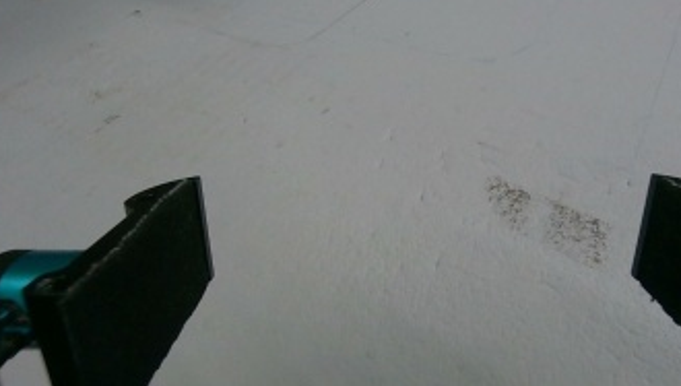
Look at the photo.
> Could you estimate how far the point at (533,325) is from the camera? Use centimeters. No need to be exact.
~15 centimeters.
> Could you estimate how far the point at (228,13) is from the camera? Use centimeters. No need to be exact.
~34 centimeters.
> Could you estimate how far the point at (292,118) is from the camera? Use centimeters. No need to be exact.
~24 centimeters.
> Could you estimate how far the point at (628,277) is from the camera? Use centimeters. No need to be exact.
~15 centimeters.
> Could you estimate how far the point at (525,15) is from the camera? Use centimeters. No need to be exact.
~28 centimeters.
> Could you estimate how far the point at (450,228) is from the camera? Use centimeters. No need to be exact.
~18 centimeters.
